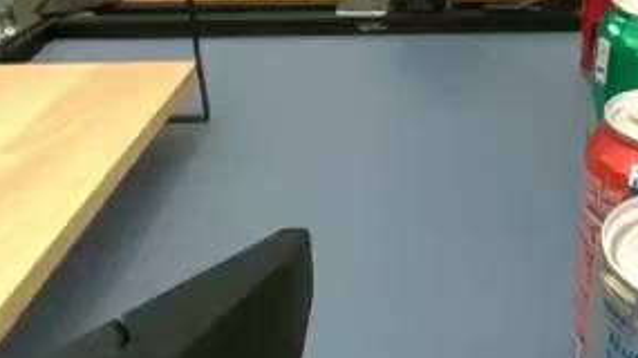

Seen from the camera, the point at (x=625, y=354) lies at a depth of 15.8 centimeters.
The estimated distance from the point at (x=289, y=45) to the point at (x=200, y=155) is 24.5 centimeters.
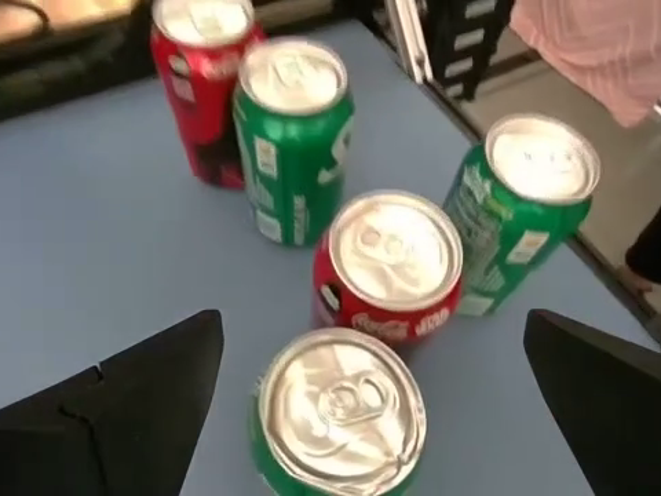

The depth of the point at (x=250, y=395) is 26.2 centimeters.
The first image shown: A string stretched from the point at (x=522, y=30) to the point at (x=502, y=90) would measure 18.4 centimeters.
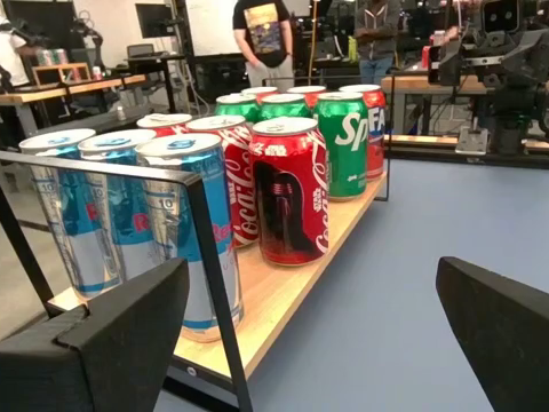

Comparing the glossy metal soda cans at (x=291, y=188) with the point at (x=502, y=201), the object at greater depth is the point at (x=502, y=201).
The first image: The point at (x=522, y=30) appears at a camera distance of 73.1 centimeters.
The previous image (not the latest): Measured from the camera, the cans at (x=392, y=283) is 17.3 centimeters away.
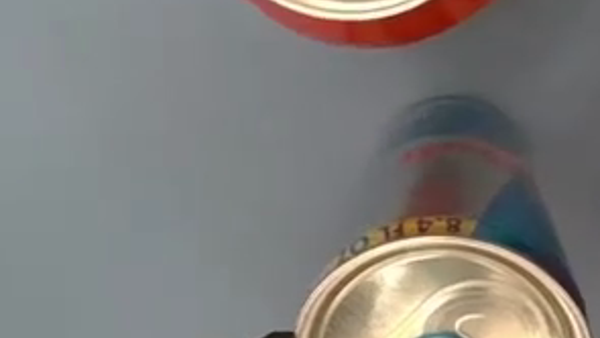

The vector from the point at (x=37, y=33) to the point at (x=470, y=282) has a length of 19.6 centimeters.
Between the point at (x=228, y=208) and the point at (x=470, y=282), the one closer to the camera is the point at (x=470, y=282).
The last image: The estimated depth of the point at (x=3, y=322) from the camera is 29.0 centimeters.
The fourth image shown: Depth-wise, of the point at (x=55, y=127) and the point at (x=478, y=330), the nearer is the point at (x=478, y=330).
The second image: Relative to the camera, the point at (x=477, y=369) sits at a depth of 28.0 centimeters.
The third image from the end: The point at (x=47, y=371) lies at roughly 26.0 centimeters from the camera.
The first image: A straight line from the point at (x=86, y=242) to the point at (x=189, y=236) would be 5.6 centimeters long.
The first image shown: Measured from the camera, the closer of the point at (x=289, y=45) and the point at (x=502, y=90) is the point at (x=502, y=90).
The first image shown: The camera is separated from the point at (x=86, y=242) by 43.2 centimeters.
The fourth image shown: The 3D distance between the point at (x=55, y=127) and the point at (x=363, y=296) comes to 18.4 centimeters.
